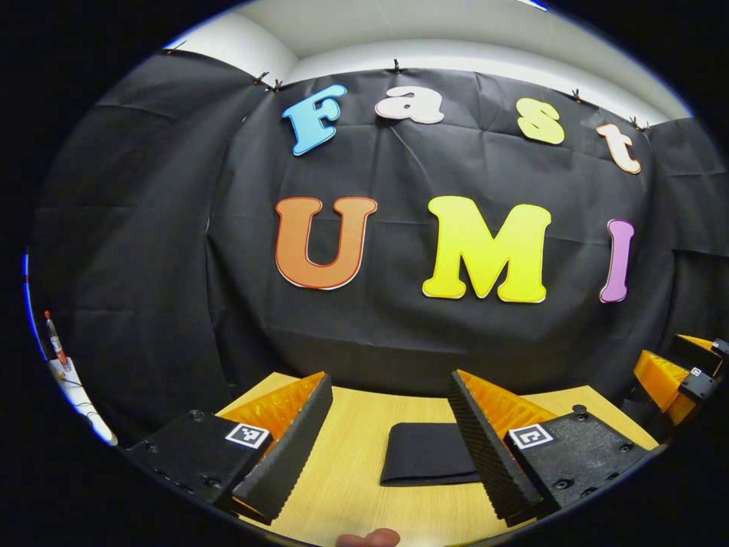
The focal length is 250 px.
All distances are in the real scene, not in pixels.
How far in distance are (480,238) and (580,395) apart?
70.9cm

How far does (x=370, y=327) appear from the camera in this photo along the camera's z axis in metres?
0.610

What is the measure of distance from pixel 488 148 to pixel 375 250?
1.548ft

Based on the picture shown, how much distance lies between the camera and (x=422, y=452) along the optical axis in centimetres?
35.1

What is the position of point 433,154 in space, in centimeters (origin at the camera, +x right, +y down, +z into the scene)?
(18.0, -37.6, 57.8)

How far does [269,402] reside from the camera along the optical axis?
0.101m

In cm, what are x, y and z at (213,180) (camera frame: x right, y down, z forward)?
(-56.8, -38.5, 70.8)

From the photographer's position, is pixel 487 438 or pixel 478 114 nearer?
pixel 487 438

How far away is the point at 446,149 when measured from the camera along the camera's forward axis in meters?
0.569

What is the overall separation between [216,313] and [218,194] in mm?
471

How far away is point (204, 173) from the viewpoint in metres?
0.668

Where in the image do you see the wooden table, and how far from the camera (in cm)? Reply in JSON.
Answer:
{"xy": [360, 456], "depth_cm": 34.9}

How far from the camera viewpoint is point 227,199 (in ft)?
2.327

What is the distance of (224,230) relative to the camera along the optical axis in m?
0.712

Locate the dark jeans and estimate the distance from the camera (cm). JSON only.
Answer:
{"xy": [430, 453], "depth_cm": 34.3}

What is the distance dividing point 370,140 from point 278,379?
2.831 feet

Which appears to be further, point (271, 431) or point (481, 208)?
point (481, 208)

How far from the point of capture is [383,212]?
0.622m
